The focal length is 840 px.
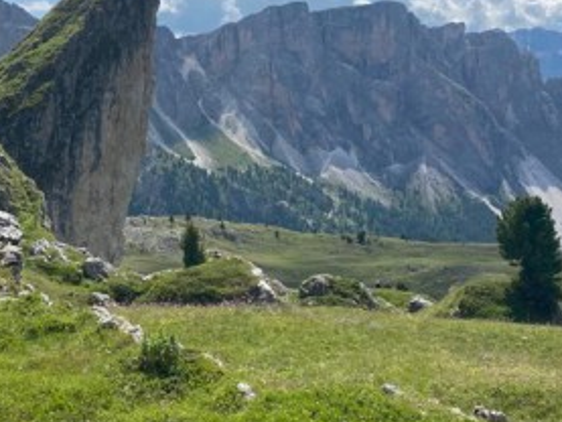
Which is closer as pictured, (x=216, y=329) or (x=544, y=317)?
(x=216, y=329)

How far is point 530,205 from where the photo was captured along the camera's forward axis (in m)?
84.1

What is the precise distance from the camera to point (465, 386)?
100 feet

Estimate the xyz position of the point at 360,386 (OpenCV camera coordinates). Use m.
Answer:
(2.15, 5.00, 25.44)

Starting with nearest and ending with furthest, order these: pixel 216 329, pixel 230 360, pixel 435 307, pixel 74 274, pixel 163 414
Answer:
pixel 163 414
pixel 230 360
pixel 216 329
pixel 74 274
pixel 435 307

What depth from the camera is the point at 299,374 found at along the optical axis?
98.4 feet

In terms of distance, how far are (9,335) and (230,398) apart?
9.06 m

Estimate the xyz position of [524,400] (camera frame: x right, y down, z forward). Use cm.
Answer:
(762, 601, 2938)

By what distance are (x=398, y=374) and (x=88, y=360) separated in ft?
37.1

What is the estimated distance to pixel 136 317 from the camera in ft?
138

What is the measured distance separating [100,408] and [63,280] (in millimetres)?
32382

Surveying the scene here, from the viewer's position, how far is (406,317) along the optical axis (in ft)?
169

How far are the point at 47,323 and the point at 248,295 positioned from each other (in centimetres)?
2729

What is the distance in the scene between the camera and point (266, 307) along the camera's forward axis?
50375mm

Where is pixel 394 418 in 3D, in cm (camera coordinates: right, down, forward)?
(284, 539, 2336)

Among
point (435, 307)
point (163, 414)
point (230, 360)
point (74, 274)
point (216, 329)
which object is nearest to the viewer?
point (163, 414)

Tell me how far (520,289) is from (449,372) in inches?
1859

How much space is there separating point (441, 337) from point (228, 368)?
696 inches

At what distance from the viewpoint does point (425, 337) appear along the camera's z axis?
42.7 metres

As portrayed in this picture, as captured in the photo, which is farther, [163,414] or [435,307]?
[435,307]

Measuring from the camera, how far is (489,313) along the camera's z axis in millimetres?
71621

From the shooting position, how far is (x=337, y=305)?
61.2 meters

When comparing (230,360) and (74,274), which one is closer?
(230,360)
